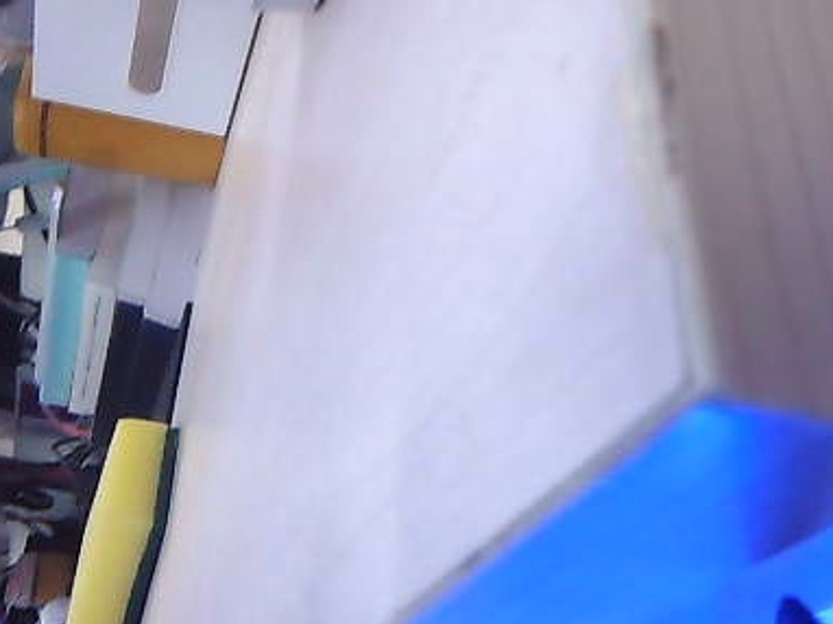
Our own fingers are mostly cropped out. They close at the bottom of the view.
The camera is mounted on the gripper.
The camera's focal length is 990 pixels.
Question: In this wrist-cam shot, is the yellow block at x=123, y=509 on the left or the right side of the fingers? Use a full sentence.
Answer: In the photo, the yellow block at x=123, y=509 is found to the left of the gripper.

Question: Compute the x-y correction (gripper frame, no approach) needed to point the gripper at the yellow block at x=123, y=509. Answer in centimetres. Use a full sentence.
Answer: To line the gripper up with the yellow block at x=123, y=509 in its own frame, it should move 15.8cm left and 27.2cm down.

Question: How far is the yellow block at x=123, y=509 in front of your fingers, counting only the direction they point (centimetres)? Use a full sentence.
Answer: The approach-axis offset between the TCP and the yellow block at x=123, y=509 is 25.8cm.

